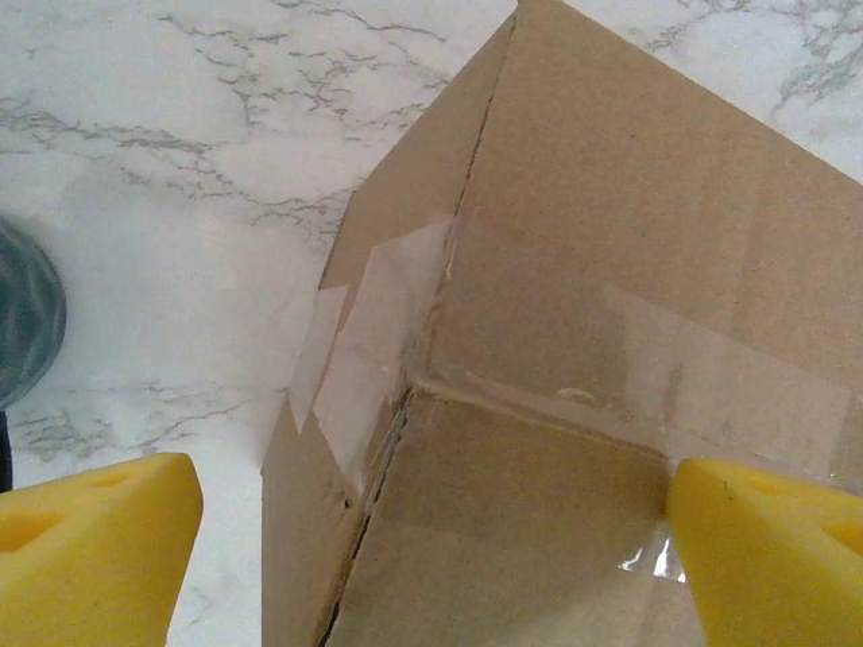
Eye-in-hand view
Nudging the dark blue mug seen at [31, 289] sideways with fingers on its left side in the camera's view: away from the gripper or toward the gripper? Return JSON. -> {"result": "toward the gripper"}
Would the cardboard box seen at [591, 283] appear on the left or right if this photo were shown mirrored? Return JSON. -> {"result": "left"}
